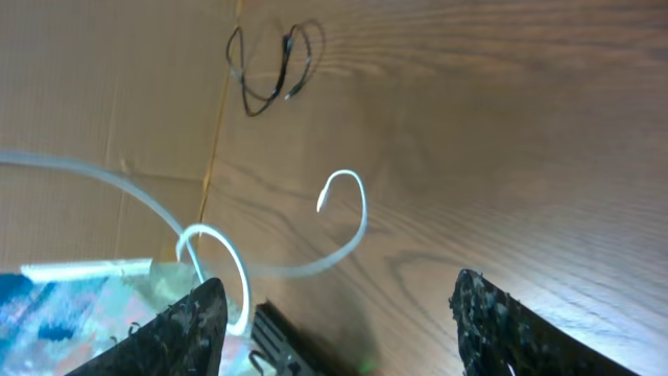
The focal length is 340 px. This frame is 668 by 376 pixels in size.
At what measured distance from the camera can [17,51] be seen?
1.912ft

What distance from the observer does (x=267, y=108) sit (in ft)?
2.096

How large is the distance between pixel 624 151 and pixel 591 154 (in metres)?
0.019

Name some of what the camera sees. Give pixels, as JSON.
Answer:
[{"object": "white cable", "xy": [363, 216]}]

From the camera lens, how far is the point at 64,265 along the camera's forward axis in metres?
0.693

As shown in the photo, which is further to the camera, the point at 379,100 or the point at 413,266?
the point at 379,100

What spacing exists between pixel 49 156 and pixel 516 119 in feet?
2.556

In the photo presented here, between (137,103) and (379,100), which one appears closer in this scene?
(379,100)

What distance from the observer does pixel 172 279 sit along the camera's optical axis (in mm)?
849

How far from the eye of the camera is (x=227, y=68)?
2.625 feet

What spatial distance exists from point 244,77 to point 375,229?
492mm

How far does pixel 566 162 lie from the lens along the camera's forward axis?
0.262 m

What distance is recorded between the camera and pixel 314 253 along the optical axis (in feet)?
1.614

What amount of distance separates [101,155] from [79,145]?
0.132ft

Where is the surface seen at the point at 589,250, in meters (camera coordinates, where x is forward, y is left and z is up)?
(0.246, -0.190, -0.047)

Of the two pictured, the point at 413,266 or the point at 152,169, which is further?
the point at 152,169

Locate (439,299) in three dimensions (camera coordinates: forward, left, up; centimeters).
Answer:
(33.4, -10.8, -11.2)

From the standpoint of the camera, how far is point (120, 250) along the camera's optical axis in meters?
0.752
